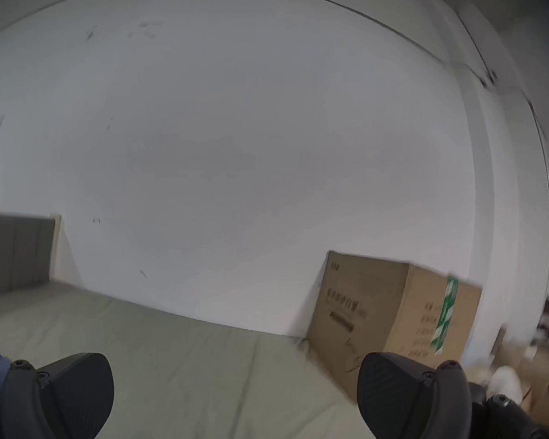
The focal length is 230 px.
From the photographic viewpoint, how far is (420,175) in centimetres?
135.2

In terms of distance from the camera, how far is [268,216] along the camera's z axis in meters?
1.158

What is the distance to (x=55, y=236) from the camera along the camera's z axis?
2.816 ft

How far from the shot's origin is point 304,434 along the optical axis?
396mm

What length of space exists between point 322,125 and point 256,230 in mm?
711

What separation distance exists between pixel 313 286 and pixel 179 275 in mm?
702

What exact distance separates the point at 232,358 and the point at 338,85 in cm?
159.9

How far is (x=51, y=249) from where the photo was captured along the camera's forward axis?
32.57 inches

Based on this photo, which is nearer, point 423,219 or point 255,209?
point 255,209

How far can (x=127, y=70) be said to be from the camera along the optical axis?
106.5 centimetres

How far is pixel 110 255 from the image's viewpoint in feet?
3.178

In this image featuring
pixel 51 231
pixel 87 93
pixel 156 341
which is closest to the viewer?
pixel 156 341

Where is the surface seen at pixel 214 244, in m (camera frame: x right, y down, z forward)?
(-0.294, 0.119, 1.090)

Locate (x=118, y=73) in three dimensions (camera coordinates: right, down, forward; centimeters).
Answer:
(-92.3, -98.5, 105.1)

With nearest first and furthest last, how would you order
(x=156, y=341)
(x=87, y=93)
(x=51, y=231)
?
1. (x=156, y=341)
2. (x=51, y=231)
3. (x=87, y=93)

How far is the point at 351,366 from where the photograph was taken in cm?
70.2

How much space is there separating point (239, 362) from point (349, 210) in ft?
3.076

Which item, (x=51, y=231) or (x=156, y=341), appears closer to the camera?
(x=156, y=341)

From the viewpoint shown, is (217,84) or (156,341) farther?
(217,84)

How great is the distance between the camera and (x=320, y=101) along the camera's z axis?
1.274m

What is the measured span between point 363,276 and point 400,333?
284mm

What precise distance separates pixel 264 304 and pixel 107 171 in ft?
3.641

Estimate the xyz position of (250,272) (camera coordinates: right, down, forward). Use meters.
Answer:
(-0.117, 0.265, 1.116)
